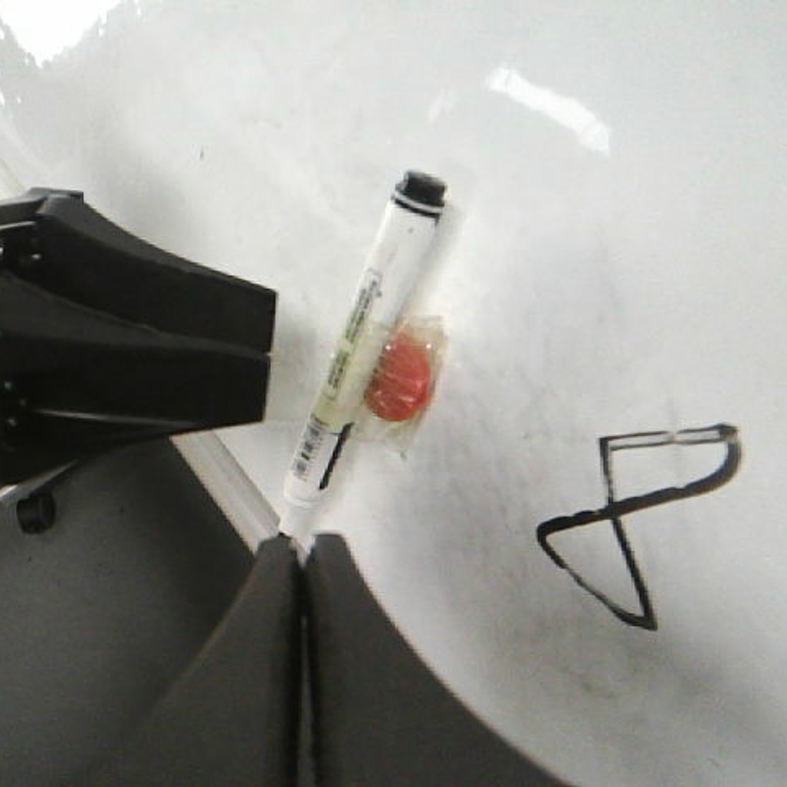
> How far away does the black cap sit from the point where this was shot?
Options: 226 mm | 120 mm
226 mm
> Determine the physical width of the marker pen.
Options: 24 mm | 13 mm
13 mm
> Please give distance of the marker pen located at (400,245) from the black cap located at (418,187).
17 mm.
